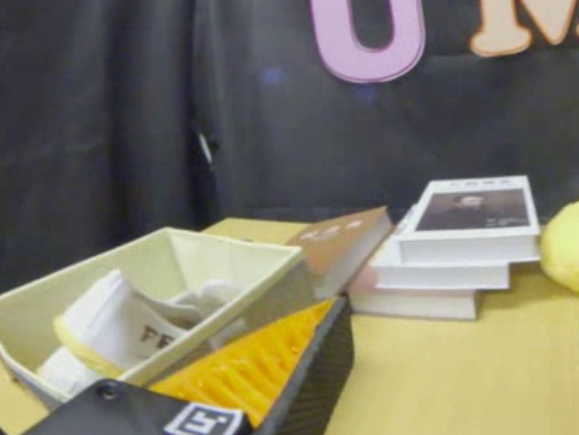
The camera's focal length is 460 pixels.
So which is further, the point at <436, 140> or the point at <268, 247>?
point at <436, 140>
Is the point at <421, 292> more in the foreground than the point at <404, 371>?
No.
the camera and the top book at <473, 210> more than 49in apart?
No.
